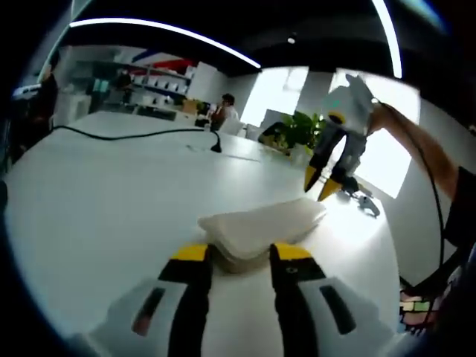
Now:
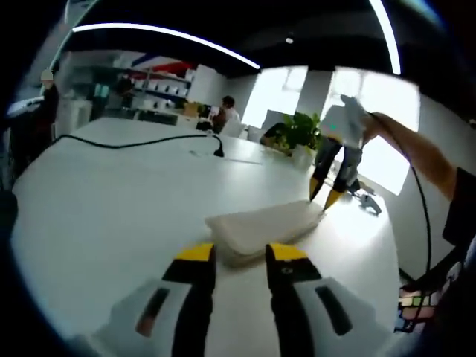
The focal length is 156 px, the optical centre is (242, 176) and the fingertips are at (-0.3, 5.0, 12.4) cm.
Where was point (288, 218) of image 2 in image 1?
[288, 217]
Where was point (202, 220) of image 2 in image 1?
[196, 221]
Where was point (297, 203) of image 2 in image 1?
[297, 201]
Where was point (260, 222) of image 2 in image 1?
[258, 222]
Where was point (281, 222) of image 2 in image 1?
[280, 222]
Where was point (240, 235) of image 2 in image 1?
[236, 236]
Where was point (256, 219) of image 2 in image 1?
[253, 218]
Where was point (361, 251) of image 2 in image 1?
[358, 252]
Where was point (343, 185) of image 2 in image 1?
[342, 175]
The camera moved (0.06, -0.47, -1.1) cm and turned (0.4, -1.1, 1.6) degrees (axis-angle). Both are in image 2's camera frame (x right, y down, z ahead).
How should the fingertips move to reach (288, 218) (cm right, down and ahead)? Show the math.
Same point in image 1: (288, 217)
Lens distortion: small
Corrected for the turn = (288, 217) rotated by (-0.4, 1.1, -1.6) degrees = (293, 217)
Shift in x = 293 − 288 = 5 px, too small to triangulate
Depth ≈ 19.6 cm
Right of the camera ≈ 6.2 cm
Down from the camera ≈ 5.6 cm
From the fingertips = (right, down, depth) − fingertips = (6.2, 5.6, 19.6) − (-0.3, 5.0, 12.4) = (6.5, 0.6, 7.2) cm
Is that point where the fingertips would close? no
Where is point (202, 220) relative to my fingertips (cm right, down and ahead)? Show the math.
Same point in image 1: (196, 221)
Lens distortion: small
Corrected for the turn = (196, 221) rotated by (-0.4, 1.1, -1.6) degrees = (200, 223)
Shift in y = 223 − 220 = 3 px, too small to triangulate
Depth ≈ 18.4 cm
Right of the camera ≈ -4.9 cm
Down from the camera ≈ 5.5 cm
From the fingertips = (right, down, depth) − fingertips = (-4.9, 5.5, 18.4) − (-0.3, 5.0, 12.4) = (-4.6, 0.5, 6.0) cm
Is that point where the fingertips would close? no
